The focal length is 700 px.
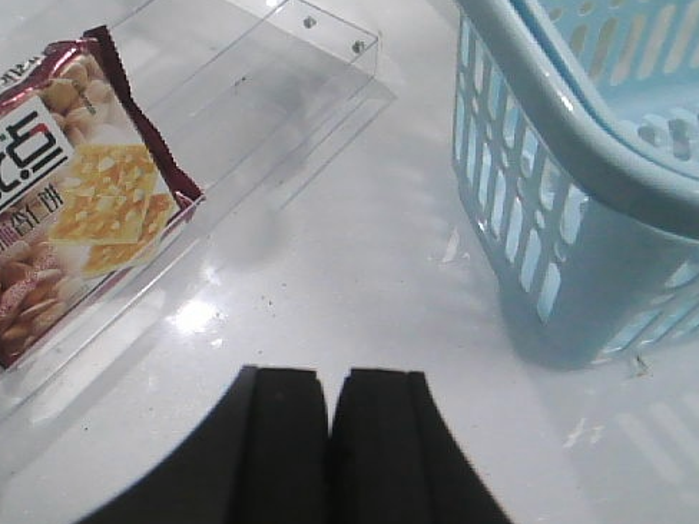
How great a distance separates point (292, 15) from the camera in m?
0.54

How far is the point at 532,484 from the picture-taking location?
0.34 m

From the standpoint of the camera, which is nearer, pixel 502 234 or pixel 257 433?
pixel 257 433

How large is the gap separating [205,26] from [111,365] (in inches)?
11.15

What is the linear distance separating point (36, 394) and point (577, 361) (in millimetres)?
285

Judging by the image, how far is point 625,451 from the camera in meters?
0.35

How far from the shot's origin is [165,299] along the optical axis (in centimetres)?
40.0

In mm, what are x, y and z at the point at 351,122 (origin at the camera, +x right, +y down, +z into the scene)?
(1, -95, 478)

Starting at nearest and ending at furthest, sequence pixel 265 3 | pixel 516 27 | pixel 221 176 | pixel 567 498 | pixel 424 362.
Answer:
pixel 516 27
pixel 567 498
pixel 424 362
pixel 221 176
pixel 265 3

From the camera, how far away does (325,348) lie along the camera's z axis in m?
0.38

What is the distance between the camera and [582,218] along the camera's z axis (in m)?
0.28

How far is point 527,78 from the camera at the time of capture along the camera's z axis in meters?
0.24

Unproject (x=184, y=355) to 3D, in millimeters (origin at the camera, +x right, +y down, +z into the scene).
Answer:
(-90, 51, 381)

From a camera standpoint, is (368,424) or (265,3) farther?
(265,3)

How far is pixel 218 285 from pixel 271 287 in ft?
0.10

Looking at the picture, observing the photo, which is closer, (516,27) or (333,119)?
(516,27)

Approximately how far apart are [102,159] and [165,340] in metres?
0.10

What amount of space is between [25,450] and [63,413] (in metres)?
0.03

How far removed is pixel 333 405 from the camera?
36.9 centimetres

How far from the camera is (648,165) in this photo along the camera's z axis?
217 millimetres

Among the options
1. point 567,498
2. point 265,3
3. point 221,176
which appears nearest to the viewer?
point 567,498

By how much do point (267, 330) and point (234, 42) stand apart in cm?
24.3

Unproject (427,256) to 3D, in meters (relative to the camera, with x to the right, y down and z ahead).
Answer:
(0.046, -0.003, 0.417)
